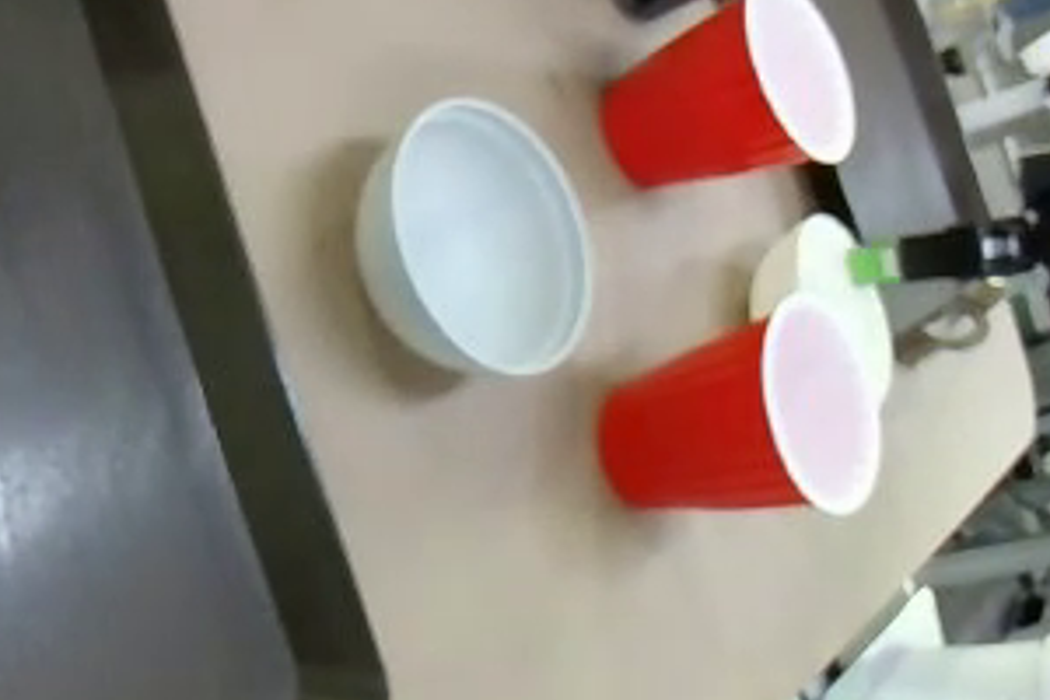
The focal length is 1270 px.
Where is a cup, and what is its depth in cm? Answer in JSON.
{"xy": [747, 89], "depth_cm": 56.7}
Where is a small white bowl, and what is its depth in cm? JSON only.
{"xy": [467, 229], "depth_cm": 55.6}
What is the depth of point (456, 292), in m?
0.548
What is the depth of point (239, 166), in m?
0.499
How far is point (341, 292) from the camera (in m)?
0.517
